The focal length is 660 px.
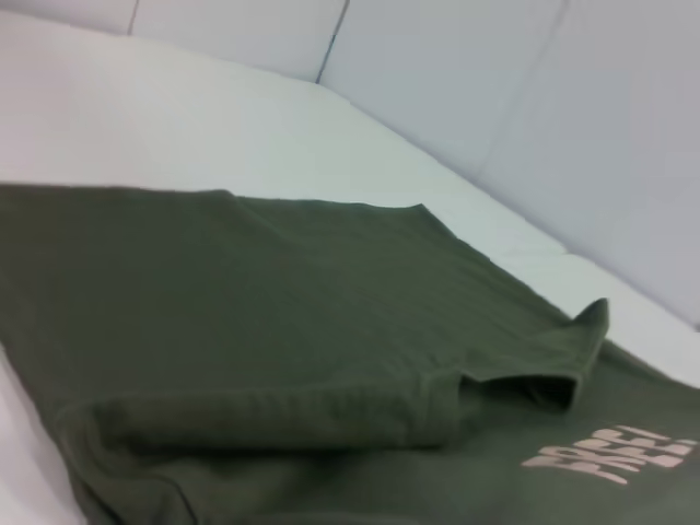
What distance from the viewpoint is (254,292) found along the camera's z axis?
451 mm

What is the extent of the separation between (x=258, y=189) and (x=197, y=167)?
0.059m

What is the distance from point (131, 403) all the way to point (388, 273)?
321mm

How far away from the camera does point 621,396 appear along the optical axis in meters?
0.502

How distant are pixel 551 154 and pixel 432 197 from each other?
8.43 inches

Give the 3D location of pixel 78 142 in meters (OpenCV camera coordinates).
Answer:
(-0.220, -0.103, 0.558)

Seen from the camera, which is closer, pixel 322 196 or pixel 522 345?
pixel 522 345

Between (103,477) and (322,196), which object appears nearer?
(103,477)

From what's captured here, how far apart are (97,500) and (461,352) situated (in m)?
0.297

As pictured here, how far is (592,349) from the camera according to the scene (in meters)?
0.533

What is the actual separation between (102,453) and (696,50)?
84.0 cm

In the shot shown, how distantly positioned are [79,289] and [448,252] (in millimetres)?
403

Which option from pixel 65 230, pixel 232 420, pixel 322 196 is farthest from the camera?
pixel 322 196

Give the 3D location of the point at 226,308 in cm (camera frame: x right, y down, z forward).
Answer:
(-7.3, 2.6, 41.8)

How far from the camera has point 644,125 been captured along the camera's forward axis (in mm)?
871

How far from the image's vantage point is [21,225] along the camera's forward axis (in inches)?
16.23

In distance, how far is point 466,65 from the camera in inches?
41.23

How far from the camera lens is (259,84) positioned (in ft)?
3.398

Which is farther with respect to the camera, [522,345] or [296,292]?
[522,345]

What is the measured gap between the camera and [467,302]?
587 millimetres

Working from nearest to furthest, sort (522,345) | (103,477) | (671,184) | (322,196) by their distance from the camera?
1. (103,477)
2. (522,345)
3. (322,196)
4. (671,184)

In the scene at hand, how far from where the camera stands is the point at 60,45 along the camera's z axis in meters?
0.793

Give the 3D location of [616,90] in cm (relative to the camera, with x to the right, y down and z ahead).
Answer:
(36.3, -23.5, 89.5)
